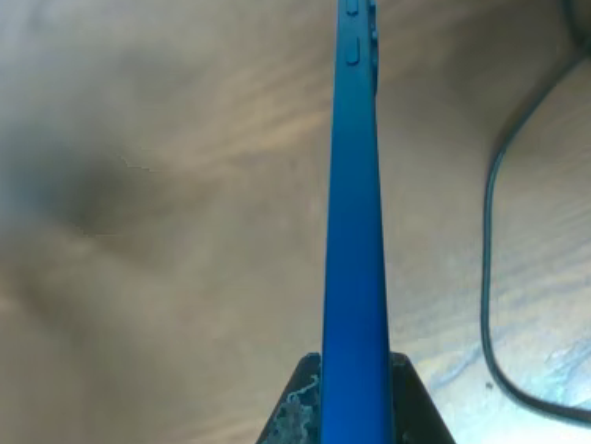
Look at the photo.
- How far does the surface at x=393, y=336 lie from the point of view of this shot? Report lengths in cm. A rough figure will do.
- The depth is 33 cm.
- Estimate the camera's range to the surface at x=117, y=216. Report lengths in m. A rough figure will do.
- Roughly 0.45 m.
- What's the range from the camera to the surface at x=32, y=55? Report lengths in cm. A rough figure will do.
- That's 52 cm.
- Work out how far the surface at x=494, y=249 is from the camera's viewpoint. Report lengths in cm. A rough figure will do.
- I'd estimate 30 cm.
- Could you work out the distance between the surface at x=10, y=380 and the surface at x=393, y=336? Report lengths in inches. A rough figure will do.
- I get 14 in.
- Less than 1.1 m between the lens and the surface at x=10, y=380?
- Yes.
